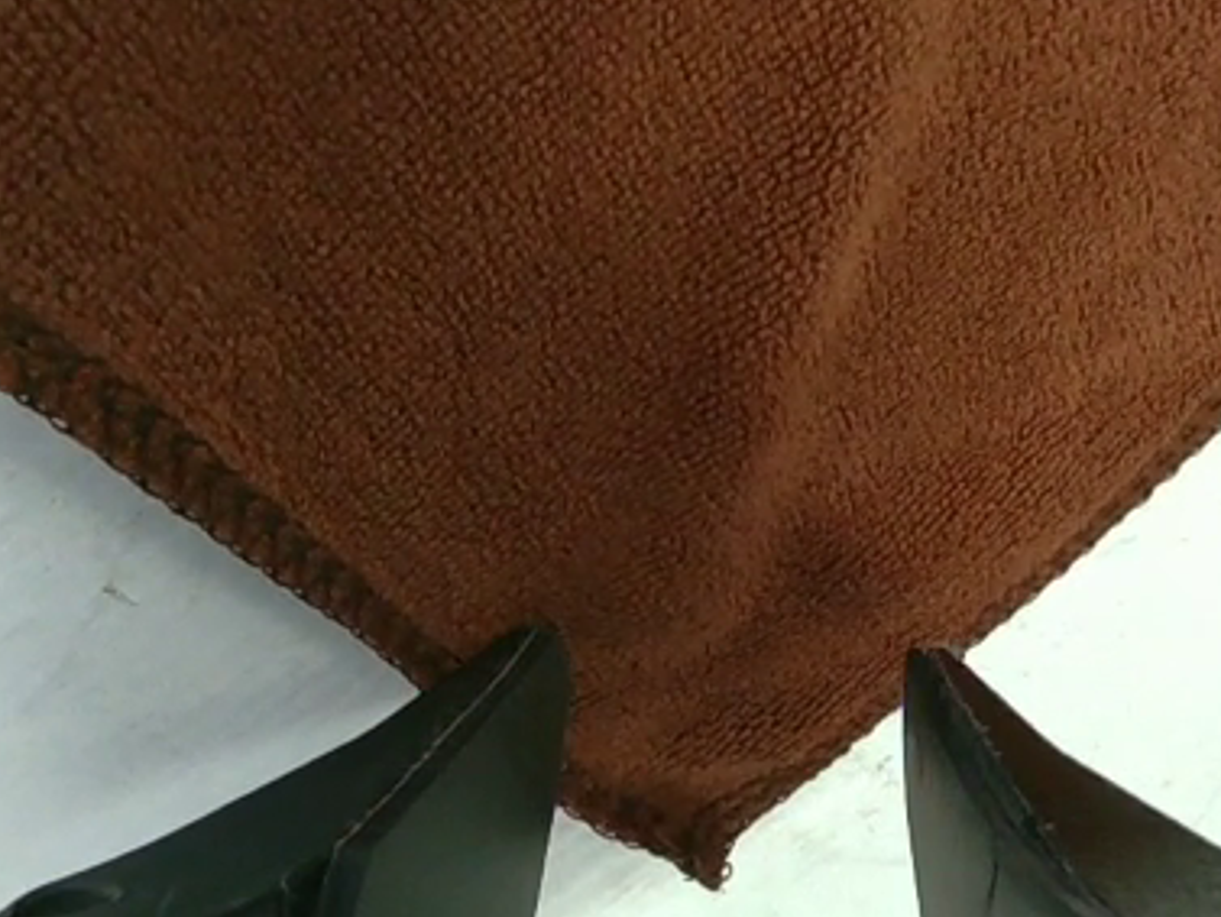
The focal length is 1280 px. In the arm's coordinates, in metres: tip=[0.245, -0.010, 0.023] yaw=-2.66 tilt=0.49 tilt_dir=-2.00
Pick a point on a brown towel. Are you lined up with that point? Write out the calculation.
Brown towel: pixel (681, 199)
Where the gripper would land: (699, 621)
Offset right in the picture ≈ 0.000 m
Offset up in the picture ≈ 0.053 m
Picture right, in the arm's axes = (cos(yaw), sin(yaw)) = (cos(-2.66), sin(-2.66)) = (-0.886, -0.463)
Picture up, in the arm's axes = (-sin(yaw), cos(yaw)) = (0.463, -0.886)
Move = offset right × picture right + offset up × picture up = 0.000 × (-0.886, -0.463) + 0.053 × (0.463, -0.886) = (0.025, -0.047) m
Target = tip + move = (0.245, -0.010) + (0.025, -0.047) = (0.270, -0.057) m
Distance to move = √(0.025² + (-0.047)²) = 0.053 m
Lined up (within 0.02 m)? 0.053 ≥ 0.02, so no
